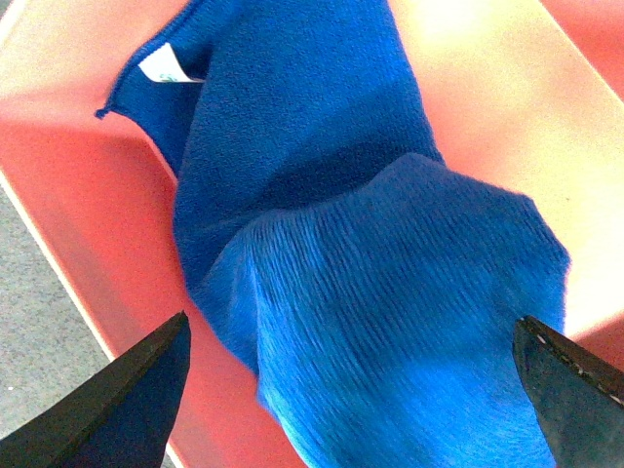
Operator: depth of the spot at <178, 71>
Measure in metres. Round it. Return JSON.
Robot: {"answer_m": 0.20}
Operator: Verify: the salmon-pink bin @ <88, 235> has smaller depth from the camera than the blue towel @ <370, 292>. Return JSON.
Robot: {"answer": false}
Operator: need distance the salmon-pink bin @ <88, 235> to the blue towel @ <370, 292>
Measure in metres. Round it. Return JSON.
Robot: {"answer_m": 0.12}
Operator: Camera-wise, the spot at <483, 374> or the spot at <569, 184>, which is closer? Return JSON.
Robot: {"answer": "spot at <483, 374>"}
Operator: Which one is closer to the lens, the spot at <417, 55> or the spot at <422, 388>, in this image? Return JSON.
Robot: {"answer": "spot at <422, 388>"}
Operator: From where this photo was taken, how far away is the spot at <465, 28>? Measure in metres. Round it. Return JSON.
Robot: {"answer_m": 0.17}
Operator: What's the distance to the spot at <15, 422> from the camera position? Measure in metres. Round it. Return JSON.
Robot: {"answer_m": 0.35}
